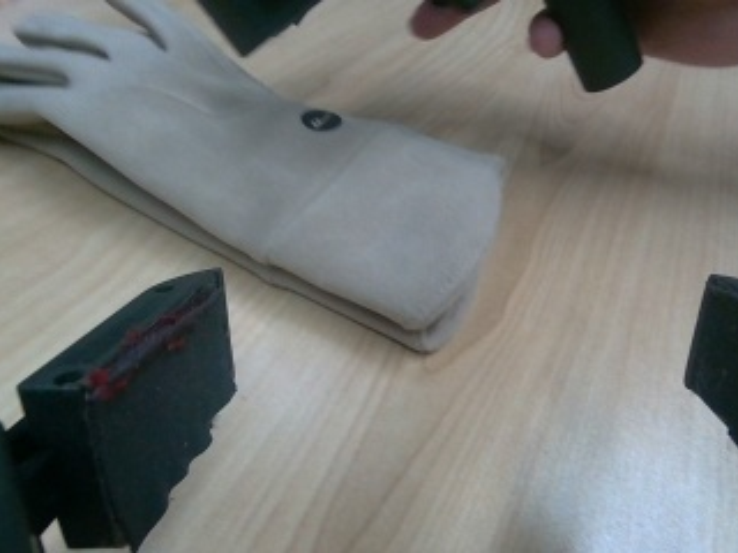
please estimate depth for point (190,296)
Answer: It's about 8 centimetres away.
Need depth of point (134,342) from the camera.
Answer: 7 centimetres, roughly.
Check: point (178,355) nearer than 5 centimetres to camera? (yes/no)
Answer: no
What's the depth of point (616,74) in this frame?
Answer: 18 centimetres from the camera.
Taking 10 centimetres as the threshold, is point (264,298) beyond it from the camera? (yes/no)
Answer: yes
